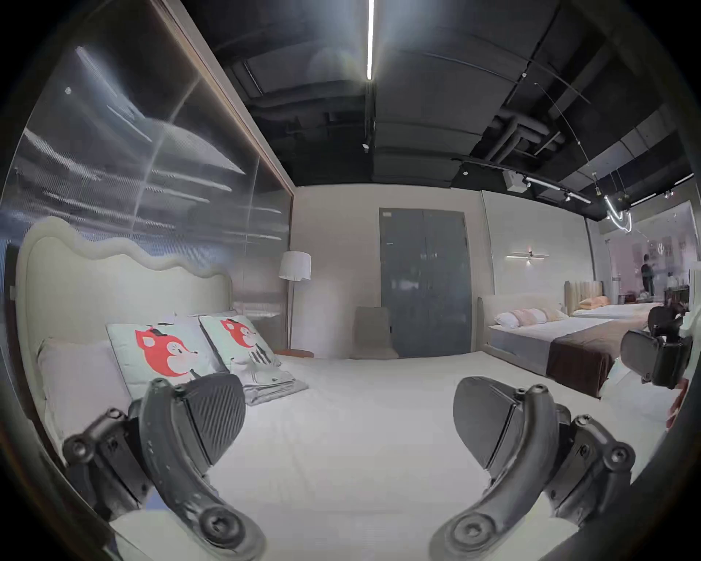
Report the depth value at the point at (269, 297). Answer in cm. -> 236.3 centimetres
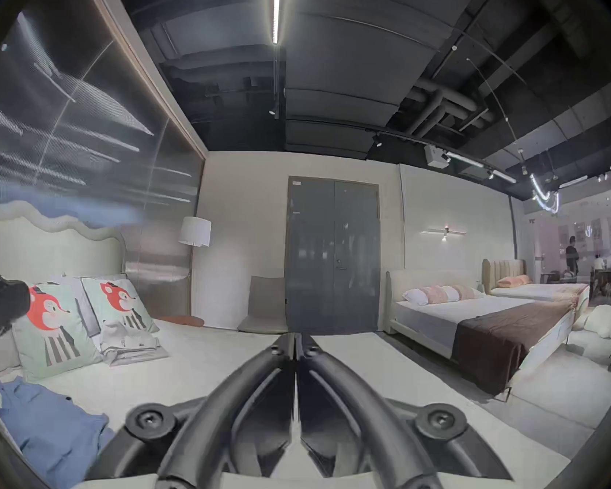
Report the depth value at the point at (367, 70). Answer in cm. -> 146.2 centimetres
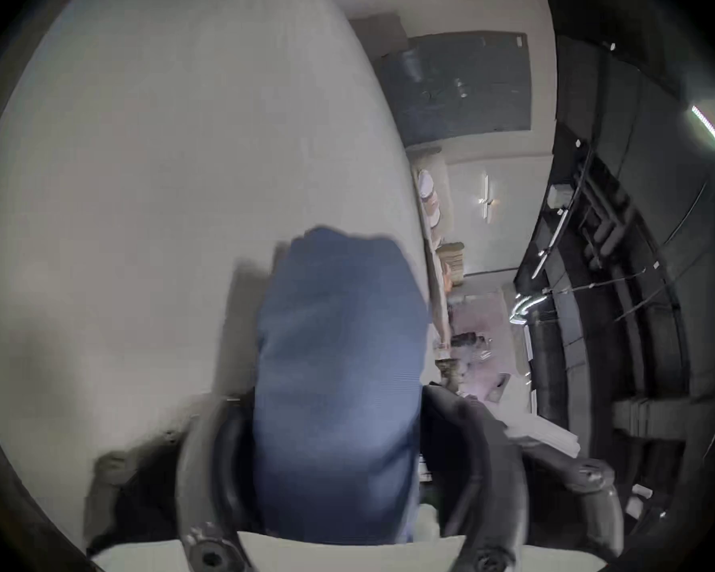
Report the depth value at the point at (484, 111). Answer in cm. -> 202.6 centimetres
